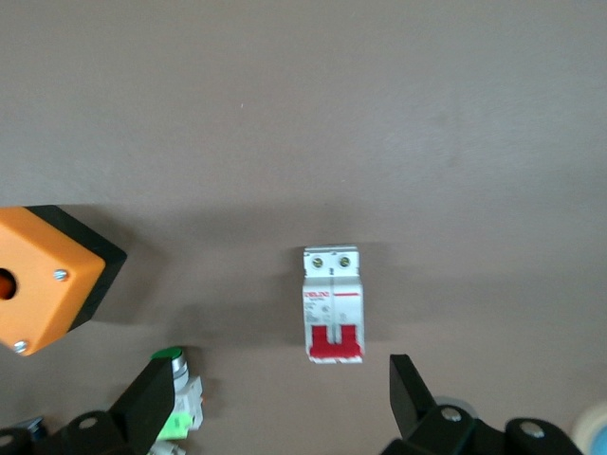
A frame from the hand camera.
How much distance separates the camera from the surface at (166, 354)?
Estimated at 29.5cm.
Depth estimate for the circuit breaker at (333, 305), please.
It's roughly 22.6cm from the lens.
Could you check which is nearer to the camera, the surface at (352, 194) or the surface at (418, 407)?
It's the surface at (418, 407).
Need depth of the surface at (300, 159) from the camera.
28.0cm, roughly.
